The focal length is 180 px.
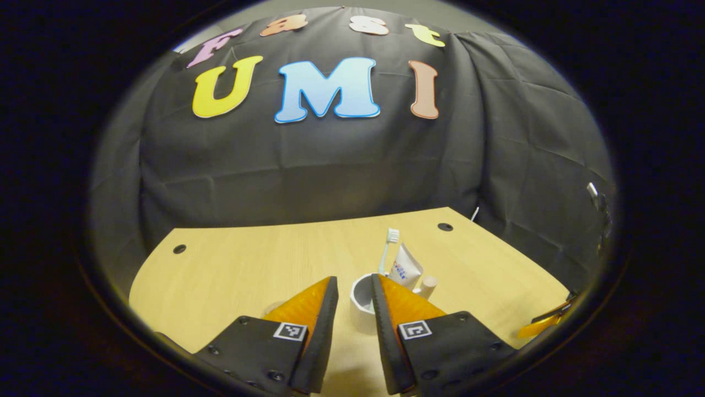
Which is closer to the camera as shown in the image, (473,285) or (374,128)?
(473,285)

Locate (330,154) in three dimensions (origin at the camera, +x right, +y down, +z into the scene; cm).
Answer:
(-7.4, -20.4, 61.7)

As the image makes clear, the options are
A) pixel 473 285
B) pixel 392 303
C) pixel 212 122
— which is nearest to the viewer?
pixel 392 303

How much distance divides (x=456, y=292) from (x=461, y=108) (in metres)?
0.860

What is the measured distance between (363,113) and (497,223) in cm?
78.5

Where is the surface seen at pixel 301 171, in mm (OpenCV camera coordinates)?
(-180, -133, 614)

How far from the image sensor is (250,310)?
23.7 centimetres

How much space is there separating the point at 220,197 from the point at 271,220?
0.244m

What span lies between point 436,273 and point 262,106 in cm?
78.9

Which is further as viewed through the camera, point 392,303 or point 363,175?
point 363,175

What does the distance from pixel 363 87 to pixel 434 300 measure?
76.8 cm

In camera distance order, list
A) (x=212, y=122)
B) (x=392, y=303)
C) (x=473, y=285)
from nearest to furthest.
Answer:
(x=392, y=303) < (x=473, y=285) < (x=212, y=122)

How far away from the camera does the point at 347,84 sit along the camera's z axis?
1.711ft

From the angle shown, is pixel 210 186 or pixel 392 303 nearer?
pixel 392 303

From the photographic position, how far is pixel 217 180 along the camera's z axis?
53.6cm

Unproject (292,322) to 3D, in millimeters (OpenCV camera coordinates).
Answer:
(-30, 69, 67)

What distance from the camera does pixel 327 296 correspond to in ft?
0.329

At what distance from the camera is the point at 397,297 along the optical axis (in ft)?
0.312

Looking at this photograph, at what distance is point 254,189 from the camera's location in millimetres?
592

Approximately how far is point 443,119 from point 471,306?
78.0cm

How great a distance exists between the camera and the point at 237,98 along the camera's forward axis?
1.488 ft

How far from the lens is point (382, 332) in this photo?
6.1cm

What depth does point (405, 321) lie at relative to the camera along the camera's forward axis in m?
0.068
